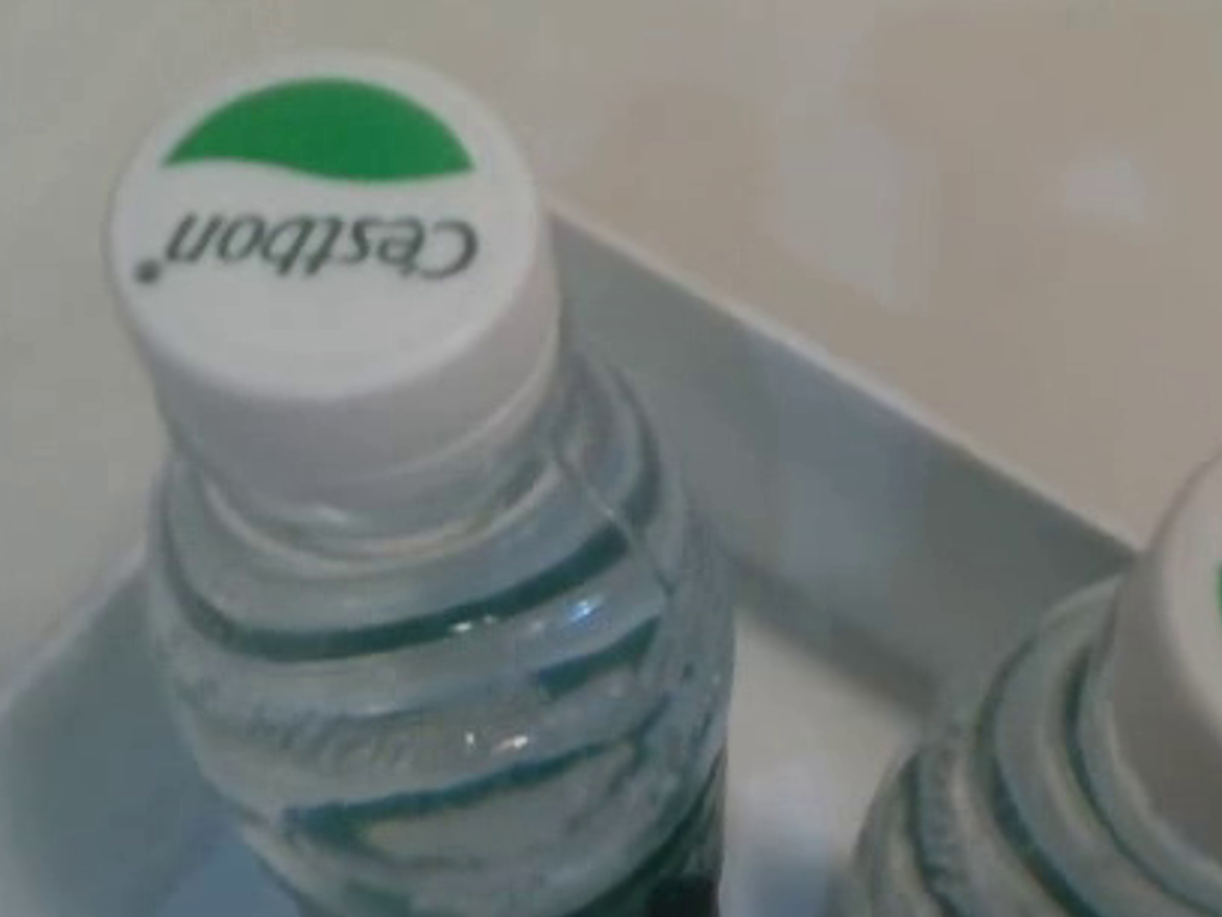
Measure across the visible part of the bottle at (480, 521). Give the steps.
Physical size ~ 5.6 cm
Opposite edges: (165, 678), (651, 437)
Size in pixels = sqrt((651 - 165)**2 + (678 - 437)**2) = 542 px
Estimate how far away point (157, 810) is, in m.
0.29
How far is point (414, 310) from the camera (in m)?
0.13
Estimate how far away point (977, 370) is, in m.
0.37
